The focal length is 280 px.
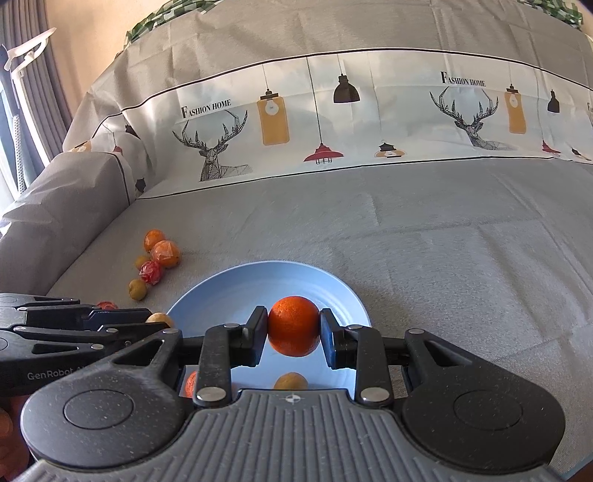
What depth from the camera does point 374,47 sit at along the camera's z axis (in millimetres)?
466

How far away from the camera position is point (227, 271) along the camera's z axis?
0.286 meters

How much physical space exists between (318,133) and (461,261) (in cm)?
41.6

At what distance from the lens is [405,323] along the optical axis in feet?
0.752

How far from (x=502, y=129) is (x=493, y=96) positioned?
0.273 ft

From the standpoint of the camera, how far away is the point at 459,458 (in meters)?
0.032

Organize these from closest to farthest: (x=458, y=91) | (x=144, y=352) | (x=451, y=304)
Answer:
(x=144, y=352), (x=451, y=304), (x=458, y=91)

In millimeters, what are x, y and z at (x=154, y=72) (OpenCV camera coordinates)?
(-343, -437, 519)

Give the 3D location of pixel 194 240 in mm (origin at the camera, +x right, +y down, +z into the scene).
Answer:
(-150, -12, 402)

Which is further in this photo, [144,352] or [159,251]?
[159,251]

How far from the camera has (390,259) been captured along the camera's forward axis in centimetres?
29.7

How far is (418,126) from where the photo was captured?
525mm

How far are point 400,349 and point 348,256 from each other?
0.230 metres

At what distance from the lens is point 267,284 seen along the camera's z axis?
0.935 feet

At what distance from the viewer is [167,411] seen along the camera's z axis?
0.046 metres

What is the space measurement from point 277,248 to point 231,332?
0.824 feet

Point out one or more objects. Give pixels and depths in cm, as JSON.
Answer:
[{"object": "orange", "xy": [294, 325], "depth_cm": 13.5}]

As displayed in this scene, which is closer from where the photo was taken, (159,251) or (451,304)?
(451,304)
